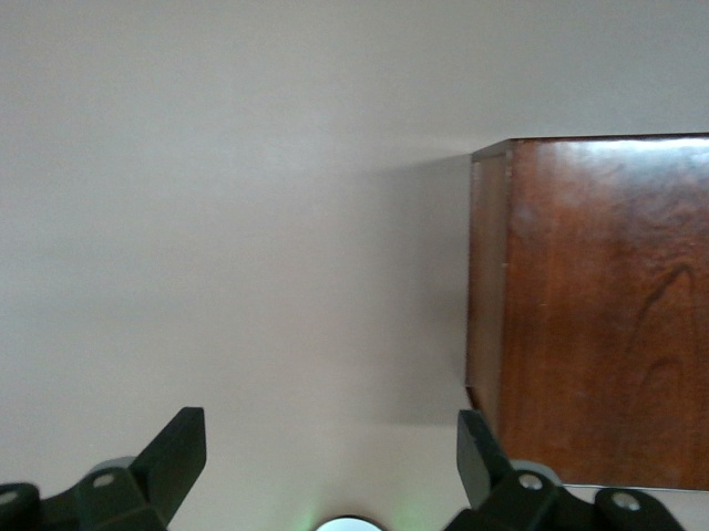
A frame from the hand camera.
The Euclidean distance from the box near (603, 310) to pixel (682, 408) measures 12.6 centimeters.
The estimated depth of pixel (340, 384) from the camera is 66.2 centimeters.
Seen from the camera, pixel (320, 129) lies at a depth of 59.0 centimeters.
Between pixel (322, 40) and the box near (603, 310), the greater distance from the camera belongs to pixel (322, 40).
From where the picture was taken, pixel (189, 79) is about 59.3 centimeters away.
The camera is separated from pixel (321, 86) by 57.9 centimeters.
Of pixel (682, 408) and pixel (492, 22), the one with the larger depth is pixel (492, 22).
